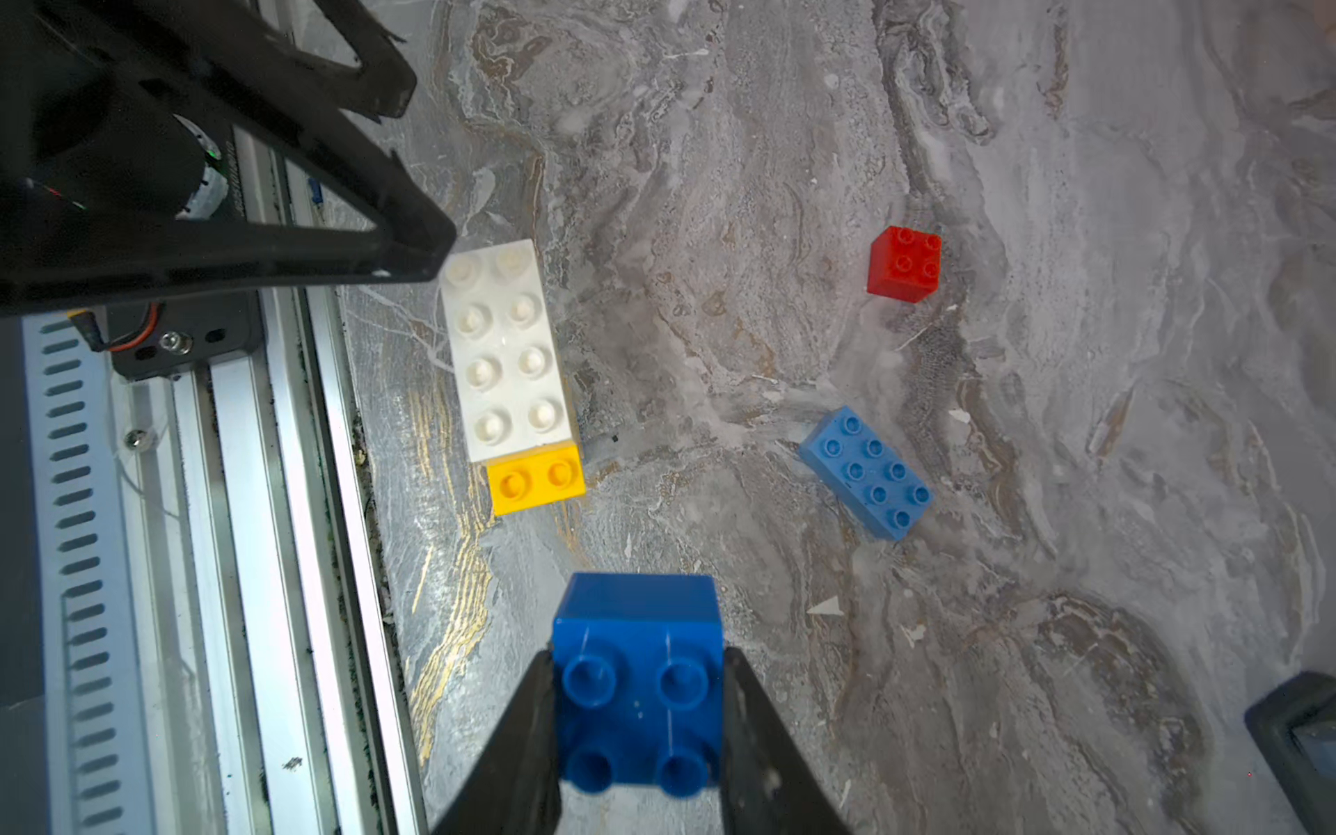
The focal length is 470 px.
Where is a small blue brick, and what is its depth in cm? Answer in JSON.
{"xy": [860, 467], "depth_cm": 24.6}
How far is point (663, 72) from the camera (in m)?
0.304
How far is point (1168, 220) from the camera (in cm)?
31.0
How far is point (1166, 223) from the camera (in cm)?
30.9
